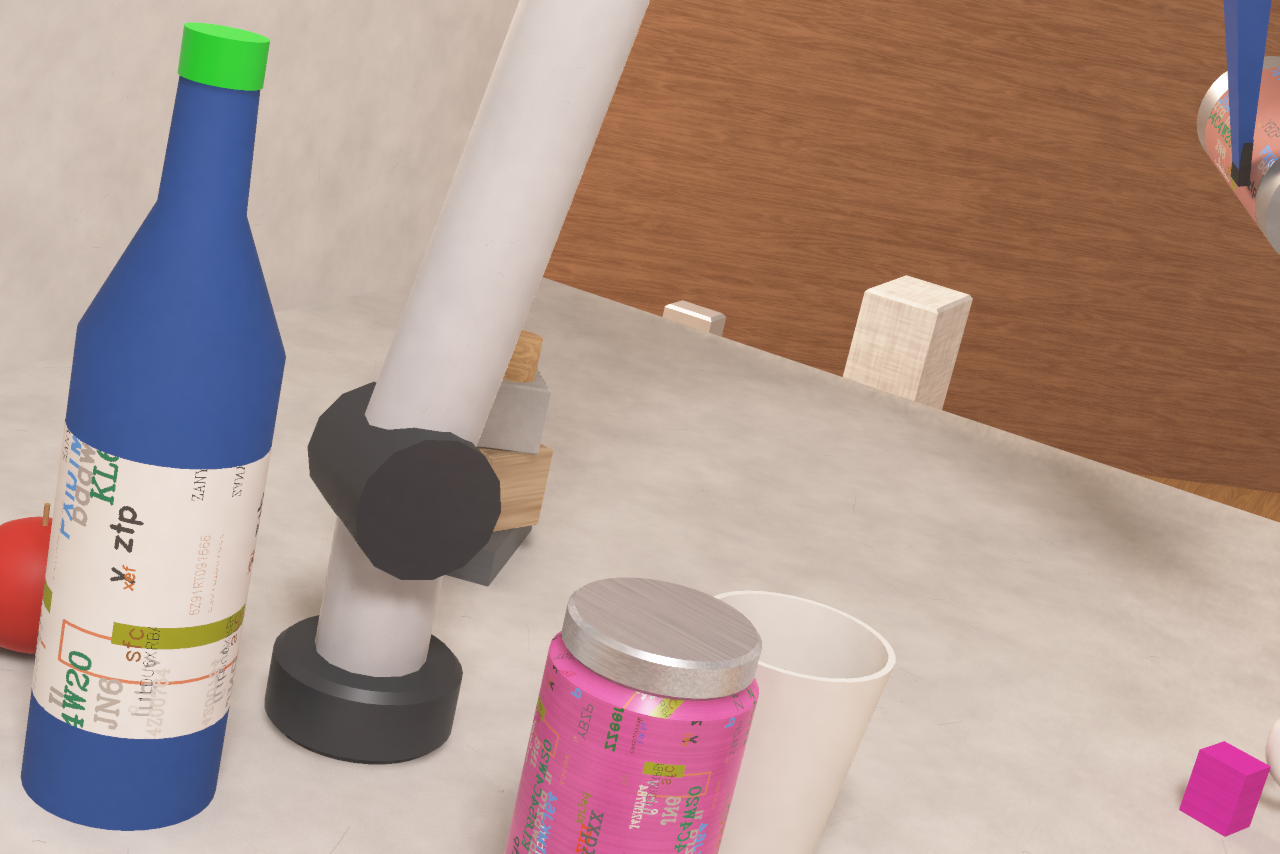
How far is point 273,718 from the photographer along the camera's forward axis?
798 mm

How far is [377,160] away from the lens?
4.803 ft

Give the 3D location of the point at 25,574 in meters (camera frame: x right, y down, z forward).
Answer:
(-0.264, 0.063, 0.790)

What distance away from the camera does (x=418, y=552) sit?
767 mm

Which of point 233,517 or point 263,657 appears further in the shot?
point 263,657

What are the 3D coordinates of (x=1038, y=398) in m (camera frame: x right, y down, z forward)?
(0.934, -0.067, 4.313)

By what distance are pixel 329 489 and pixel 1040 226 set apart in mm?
3567

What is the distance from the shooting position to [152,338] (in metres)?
0.65

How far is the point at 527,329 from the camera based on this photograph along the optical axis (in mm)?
1513

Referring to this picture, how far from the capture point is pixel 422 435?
2.471 feet

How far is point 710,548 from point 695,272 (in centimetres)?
291.2

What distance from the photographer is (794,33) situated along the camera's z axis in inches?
152.50

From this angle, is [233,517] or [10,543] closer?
[233,517]

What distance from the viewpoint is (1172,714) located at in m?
1.03

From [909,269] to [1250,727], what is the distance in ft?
10.29

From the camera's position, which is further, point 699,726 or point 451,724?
point 451,724

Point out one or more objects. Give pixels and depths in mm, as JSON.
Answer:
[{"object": "block", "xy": [1224, 788], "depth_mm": 900}, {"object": "jar", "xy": [638, 723], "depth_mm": 621}]

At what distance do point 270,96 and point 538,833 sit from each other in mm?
799
